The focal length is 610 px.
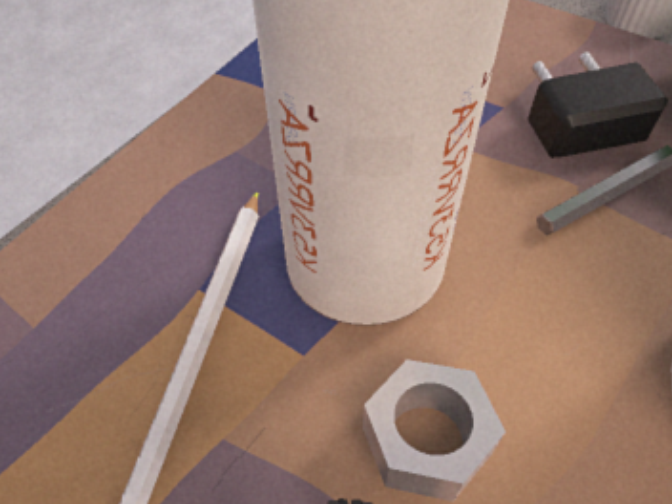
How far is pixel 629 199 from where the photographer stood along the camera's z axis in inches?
9.09

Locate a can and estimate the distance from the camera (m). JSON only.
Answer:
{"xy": [377, 60], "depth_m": 0.119}

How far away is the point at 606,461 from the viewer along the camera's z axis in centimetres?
17.2

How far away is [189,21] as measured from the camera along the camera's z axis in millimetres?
1410

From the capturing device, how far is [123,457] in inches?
6.75

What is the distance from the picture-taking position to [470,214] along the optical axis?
0.747ft

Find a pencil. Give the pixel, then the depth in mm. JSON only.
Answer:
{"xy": [174, 401], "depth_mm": 175}

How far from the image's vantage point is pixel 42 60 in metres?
1.343

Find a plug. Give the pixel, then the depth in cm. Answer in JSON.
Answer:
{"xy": [594, 107], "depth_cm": 23.0}

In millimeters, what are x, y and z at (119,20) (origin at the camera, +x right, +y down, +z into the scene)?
(-501, -526, 1425)

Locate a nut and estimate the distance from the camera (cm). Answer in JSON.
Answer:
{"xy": [447, 399], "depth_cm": 17.3}

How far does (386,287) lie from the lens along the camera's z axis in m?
0.178

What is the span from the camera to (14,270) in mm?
215
